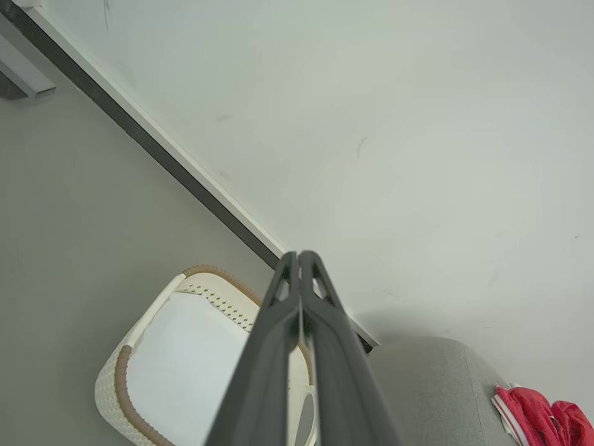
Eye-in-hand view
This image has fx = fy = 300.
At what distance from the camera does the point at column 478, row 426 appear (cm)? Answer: It's about 49.2 cm away.
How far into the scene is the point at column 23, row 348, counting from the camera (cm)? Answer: I'd estimate 35.6 cm.
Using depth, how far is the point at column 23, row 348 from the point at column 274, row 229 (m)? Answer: About 0.491 m.
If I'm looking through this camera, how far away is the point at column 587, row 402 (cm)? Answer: It's about 84.5 cm away.
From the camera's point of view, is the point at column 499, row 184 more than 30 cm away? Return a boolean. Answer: True
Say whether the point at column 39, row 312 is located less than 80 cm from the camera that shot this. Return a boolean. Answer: True
